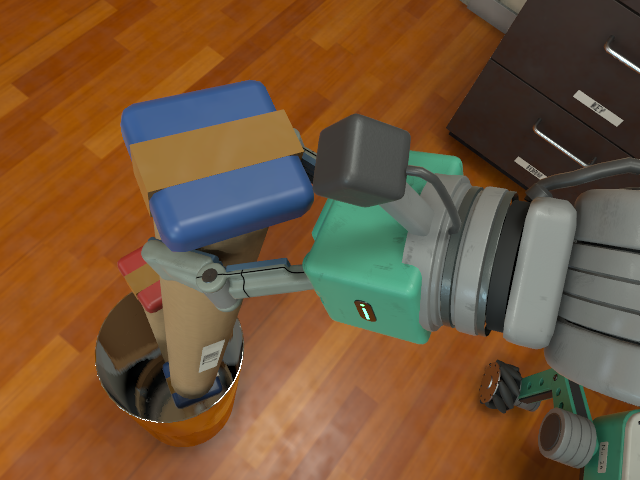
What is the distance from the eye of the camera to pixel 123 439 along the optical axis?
3.776 ft

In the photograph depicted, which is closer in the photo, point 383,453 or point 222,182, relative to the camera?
point 222,182

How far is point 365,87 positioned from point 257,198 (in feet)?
4.794

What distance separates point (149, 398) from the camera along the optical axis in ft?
3.871

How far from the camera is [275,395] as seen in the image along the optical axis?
1237 mm

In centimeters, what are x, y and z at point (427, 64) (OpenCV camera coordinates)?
(32.8, -53.6, 170.8)

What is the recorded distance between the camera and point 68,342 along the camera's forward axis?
3.966ft

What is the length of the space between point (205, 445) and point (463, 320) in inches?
42.17

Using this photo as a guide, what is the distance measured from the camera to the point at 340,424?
4.055 feet

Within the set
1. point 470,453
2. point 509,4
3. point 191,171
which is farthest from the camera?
point 509,4

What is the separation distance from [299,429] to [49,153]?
2.942 ft

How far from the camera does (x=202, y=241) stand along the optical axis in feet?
0.789

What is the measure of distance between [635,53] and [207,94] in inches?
41.52

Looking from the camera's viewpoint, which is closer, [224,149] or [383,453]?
[224,149]

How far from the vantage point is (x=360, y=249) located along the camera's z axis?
0.753 ft

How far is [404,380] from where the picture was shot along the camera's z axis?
1.300m

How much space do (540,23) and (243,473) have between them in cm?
109.8

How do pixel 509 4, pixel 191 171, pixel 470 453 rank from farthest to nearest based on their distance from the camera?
pixel 509 4 → pixel 470 453 → pixel 191 171

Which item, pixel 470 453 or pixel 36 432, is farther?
pixel 470 453

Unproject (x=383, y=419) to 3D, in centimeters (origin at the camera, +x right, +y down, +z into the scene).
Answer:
(14.2, 40.3, 125.6)

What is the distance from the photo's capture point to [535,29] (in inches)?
44.74

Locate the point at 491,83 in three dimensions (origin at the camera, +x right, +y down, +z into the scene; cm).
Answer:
(39.8, -36.3, 129.9)

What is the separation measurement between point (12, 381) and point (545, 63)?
129.4cm
